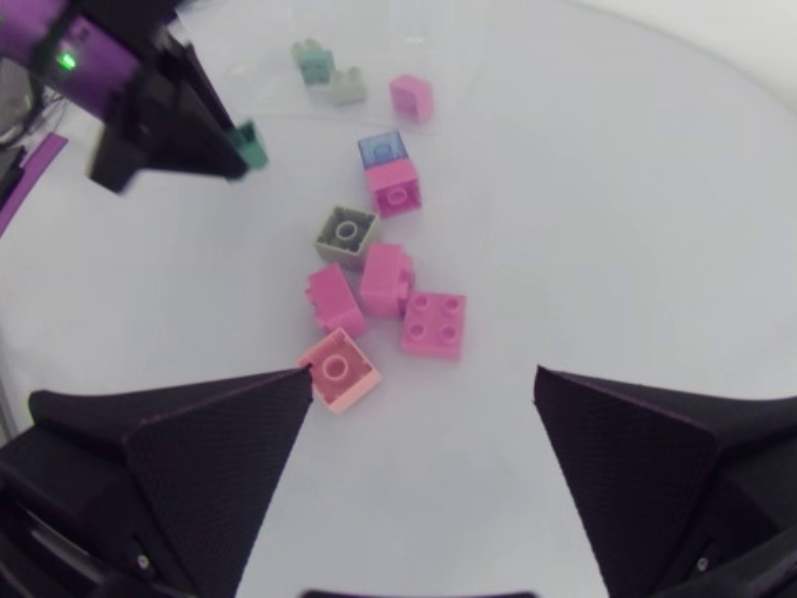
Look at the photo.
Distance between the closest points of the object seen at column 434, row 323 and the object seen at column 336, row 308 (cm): 2.3 cm
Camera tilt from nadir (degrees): 27°
